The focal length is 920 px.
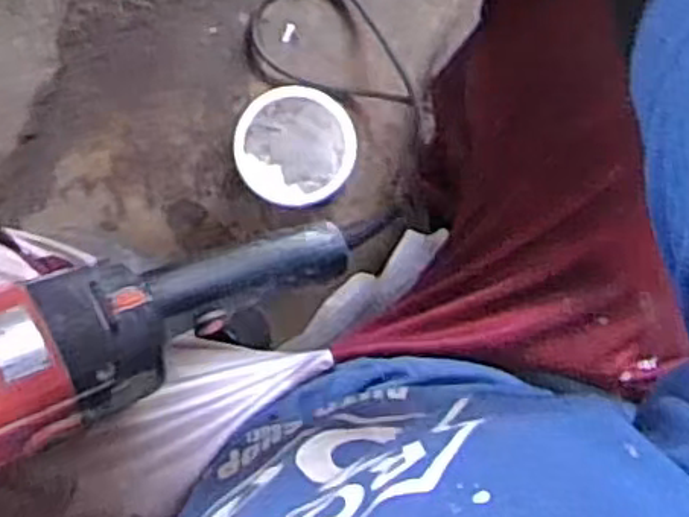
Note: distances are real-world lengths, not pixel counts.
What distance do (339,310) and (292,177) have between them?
0.710 feet

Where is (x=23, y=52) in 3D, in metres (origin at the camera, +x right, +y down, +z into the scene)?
(-0.309, -0.198, 0.882)

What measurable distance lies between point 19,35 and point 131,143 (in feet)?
0.487

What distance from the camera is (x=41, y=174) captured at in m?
0.894

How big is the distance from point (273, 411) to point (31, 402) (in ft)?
0.458

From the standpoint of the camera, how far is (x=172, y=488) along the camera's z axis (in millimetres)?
524

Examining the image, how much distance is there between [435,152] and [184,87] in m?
0.293

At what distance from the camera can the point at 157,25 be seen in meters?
0.884

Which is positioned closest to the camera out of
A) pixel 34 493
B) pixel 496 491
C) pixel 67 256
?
pixel 496 491

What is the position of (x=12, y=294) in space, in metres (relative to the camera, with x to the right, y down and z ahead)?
(-0.167, 0.018, 0.462)

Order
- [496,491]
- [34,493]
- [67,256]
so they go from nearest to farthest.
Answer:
1. [496,491]
2. [34,493]
3. [67,256]

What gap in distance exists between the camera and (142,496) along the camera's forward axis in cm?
52.2

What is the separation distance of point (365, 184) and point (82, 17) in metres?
0.316

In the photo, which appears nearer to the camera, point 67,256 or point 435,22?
point 67,256

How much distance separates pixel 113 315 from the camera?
472mm

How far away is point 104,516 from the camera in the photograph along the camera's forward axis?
1.701ft

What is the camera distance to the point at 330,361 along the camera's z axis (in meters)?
0.544

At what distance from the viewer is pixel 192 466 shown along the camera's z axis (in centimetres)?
52.8

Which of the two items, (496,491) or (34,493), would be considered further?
(34,493)

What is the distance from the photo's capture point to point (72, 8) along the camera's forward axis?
2.895 ft

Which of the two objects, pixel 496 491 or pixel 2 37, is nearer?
pixel 496 491

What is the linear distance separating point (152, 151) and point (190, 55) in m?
0.099

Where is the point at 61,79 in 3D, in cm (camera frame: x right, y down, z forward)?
(-27.3, -17.2, 88.5)
